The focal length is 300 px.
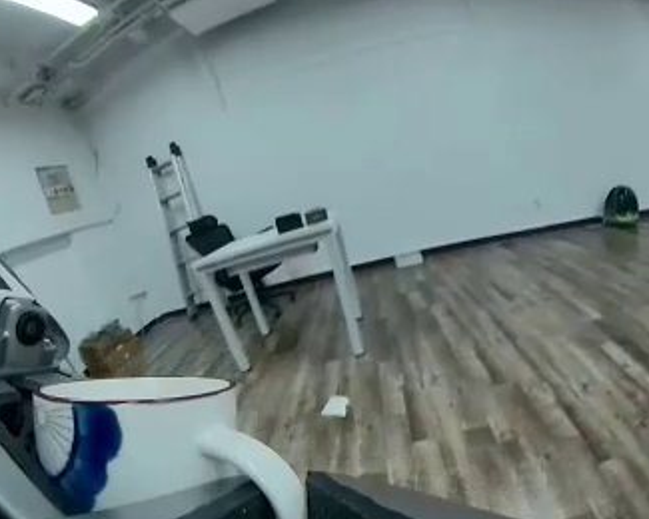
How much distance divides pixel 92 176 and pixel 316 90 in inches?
110.80

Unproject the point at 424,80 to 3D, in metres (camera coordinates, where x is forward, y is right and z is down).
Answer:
(2.890, 0.999, -1.803)

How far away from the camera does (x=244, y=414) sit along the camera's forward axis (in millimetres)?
1358

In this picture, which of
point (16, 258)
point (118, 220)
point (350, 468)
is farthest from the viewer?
point (118, 220)

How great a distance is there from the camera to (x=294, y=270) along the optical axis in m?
3.36

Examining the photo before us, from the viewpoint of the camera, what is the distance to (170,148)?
3099 millimetres

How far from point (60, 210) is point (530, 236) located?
5.03 meters

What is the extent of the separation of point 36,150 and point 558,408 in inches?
181.14

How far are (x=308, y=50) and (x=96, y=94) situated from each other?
2.62 metres

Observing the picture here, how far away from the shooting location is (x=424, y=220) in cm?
313.8

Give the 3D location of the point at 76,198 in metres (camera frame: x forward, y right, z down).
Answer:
(2.857, -2.773, -0.832)

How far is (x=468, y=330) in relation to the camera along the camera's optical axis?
5.364 feet

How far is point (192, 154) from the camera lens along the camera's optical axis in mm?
3179

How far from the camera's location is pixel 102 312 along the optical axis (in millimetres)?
2803

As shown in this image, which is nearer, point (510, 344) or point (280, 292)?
point (510, 344)

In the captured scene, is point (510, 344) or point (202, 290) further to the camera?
point (202, 290)

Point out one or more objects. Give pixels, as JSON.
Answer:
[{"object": "handle", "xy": [294, 504]}]

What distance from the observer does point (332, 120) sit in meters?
3.04
